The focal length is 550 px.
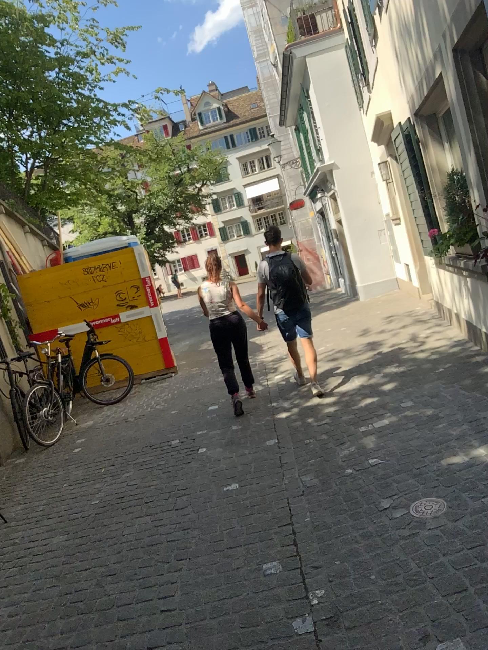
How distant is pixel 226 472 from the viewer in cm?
400

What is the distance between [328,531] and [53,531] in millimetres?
1923

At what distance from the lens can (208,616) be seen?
237 cm

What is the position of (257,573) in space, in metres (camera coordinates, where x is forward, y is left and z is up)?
(2.60, -0.06, -1.20)

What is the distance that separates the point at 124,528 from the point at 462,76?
380 cm

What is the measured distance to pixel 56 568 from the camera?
10.2ft

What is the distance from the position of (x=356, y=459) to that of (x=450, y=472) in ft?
2.28

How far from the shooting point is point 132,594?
267cm

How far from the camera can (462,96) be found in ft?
12.6

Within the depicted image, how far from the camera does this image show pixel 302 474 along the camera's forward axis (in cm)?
360

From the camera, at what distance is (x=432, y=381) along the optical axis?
15.4ft

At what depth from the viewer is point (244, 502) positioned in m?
3.41

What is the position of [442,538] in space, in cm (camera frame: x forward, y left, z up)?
(247, -89, -97)

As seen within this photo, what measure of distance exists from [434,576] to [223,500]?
5.20ft

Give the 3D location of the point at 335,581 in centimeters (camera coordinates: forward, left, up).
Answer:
(239, -40, -113)

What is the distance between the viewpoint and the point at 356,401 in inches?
190
